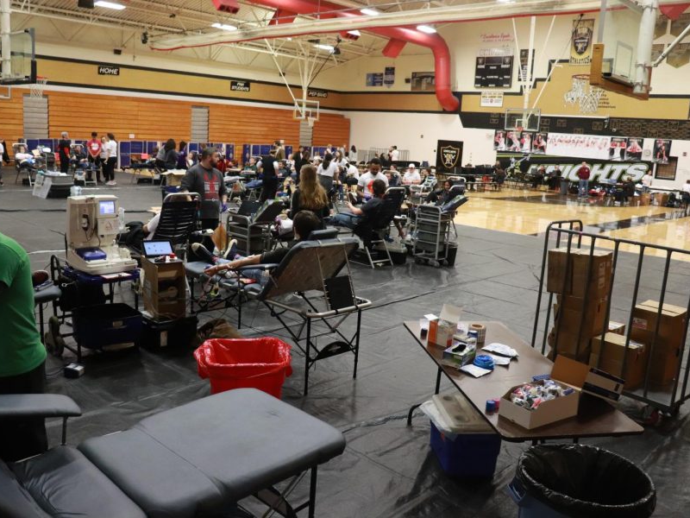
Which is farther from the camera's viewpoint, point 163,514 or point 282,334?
point 282,334

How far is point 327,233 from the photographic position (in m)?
4.76

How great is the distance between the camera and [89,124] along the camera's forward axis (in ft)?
69.4

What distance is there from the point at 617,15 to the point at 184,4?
16.6m

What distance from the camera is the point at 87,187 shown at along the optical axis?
1554cm

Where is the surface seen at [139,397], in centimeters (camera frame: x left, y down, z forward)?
(132, 89, 384)

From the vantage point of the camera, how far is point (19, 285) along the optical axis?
7.78 feet

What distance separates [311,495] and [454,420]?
44.2 inches

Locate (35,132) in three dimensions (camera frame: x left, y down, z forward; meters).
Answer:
(10.41, -4.25, 20.15)

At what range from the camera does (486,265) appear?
874 centimetres

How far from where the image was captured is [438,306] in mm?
6438

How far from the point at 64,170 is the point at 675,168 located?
761 inches

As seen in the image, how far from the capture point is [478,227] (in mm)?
12498

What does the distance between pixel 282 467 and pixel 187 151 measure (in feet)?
72.2

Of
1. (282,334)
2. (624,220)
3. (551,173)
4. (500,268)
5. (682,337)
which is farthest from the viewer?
(551,173)

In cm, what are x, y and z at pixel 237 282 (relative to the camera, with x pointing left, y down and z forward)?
(91, 20, 510)

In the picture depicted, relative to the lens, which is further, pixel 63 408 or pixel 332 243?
pixel 332 243

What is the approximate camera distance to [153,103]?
2286 centimetres

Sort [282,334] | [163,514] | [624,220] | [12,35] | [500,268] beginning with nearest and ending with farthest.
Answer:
[163,514], [282,334], [500,268], [12,35], [624,220]

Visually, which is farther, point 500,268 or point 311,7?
point 311,7

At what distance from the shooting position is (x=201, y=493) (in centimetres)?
180

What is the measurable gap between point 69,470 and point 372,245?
662cm

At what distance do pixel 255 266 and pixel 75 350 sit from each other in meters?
1.47
